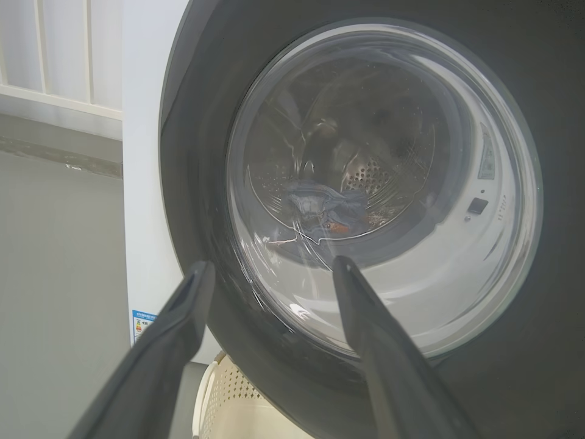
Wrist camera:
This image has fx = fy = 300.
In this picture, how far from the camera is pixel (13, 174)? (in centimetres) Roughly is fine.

102

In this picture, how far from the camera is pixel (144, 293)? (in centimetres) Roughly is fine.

49

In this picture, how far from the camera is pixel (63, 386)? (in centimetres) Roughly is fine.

49

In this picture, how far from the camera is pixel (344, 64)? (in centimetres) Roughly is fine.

34

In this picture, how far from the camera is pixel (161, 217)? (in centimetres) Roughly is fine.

42

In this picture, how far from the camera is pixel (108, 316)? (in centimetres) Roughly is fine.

63

